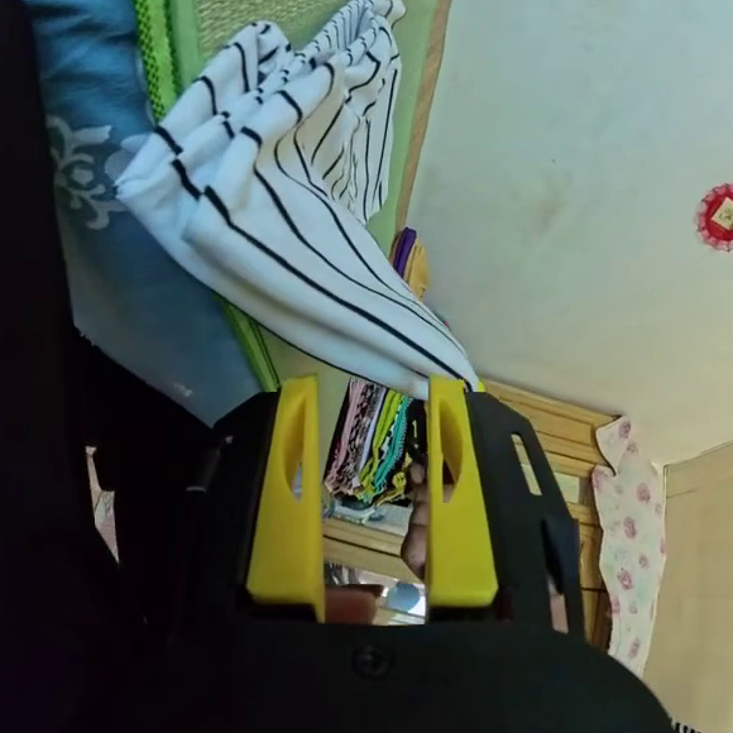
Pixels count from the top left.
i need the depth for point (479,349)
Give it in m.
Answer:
~1.838 m
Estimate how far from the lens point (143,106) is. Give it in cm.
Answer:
~12.7 cm
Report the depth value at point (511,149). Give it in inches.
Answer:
~40.0 in
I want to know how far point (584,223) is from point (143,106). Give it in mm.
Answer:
~1414 mm
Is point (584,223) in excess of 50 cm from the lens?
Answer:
Yes
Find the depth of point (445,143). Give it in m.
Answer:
~1.070 m
